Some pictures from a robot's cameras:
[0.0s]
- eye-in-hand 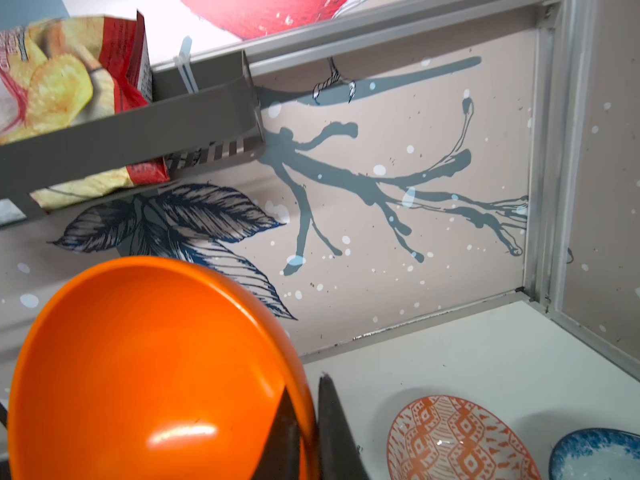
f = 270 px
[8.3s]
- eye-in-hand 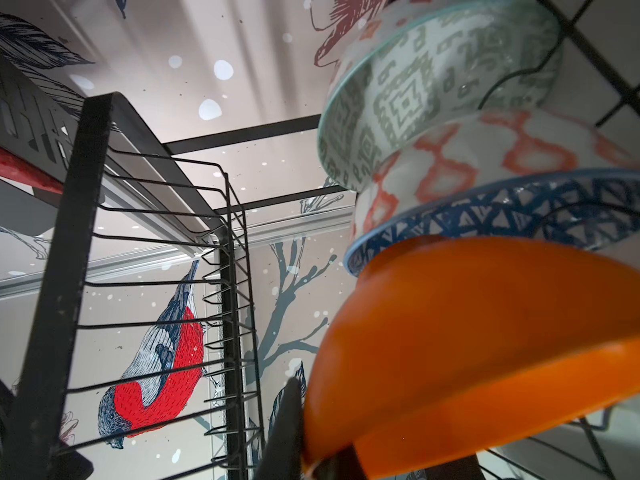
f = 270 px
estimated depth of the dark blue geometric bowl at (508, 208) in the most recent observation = 16.0 centimetres
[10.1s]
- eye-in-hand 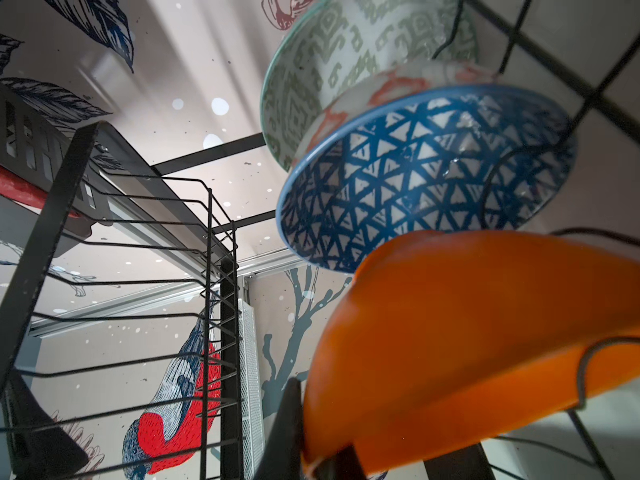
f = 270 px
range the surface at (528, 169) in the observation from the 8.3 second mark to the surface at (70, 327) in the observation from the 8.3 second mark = 16.2 centimetres
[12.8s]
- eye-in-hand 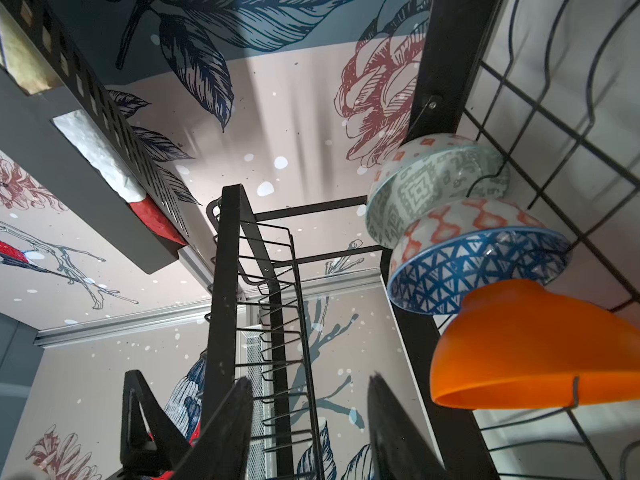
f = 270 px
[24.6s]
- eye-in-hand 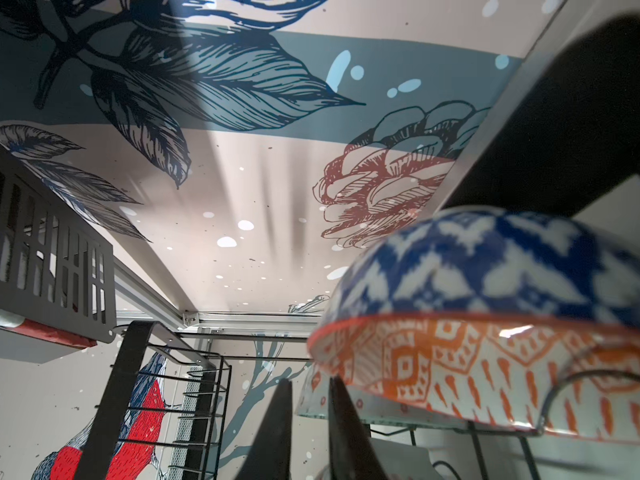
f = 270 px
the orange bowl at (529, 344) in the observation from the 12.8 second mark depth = 13.0 centimetres
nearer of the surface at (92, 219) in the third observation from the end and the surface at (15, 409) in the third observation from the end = The surface at (15, 409) in the third observation from the end
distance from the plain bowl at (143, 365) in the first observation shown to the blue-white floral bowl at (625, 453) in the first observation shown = 36.3 centimetres
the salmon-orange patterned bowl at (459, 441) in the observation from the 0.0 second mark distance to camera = 28.4 centimetres
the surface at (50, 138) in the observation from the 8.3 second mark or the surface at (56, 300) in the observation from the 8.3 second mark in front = The surface at (56, 300) in the observation from the 8.3 second mark
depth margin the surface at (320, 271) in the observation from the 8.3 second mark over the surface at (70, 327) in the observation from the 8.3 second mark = 56.7 centimetres
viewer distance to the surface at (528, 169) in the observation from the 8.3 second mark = 7.6 centimetres
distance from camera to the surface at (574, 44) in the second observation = 11.4 centimetres
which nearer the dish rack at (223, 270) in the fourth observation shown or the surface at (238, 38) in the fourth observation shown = The dish rack at (223, 270) in the fourth observation shown
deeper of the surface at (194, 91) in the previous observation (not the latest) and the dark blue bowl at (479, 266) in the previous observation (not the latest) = The surface at (194, 91) in the previous observation (not the latest)
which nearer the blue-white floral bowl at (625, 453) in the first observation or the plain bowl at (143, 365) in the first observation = The plain bowl
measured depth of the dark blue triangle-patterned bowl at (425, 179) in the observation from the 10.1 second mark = 16.1 centimetres
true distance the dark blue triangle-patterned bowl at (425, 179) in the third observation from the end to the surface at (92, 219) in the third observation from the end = 29.8 centimetres
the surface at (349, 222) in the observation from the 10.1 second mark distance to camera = 16.9 centimetres
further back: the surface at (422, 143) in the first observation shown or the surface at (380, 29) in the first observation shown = The surface at (422, 143) in the first observation shown
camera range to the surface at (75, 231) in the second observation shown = 11.4 centimetres
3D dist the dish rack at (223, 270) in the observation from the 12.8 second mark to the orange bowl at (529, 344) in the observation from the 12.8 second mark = 18.2 centimetres
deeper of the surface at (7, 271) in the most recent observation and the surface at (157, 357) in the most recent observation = The surface at (157, 357) in the most recent observation
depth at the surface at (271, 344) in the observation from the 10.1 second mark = 63.0 centimetres
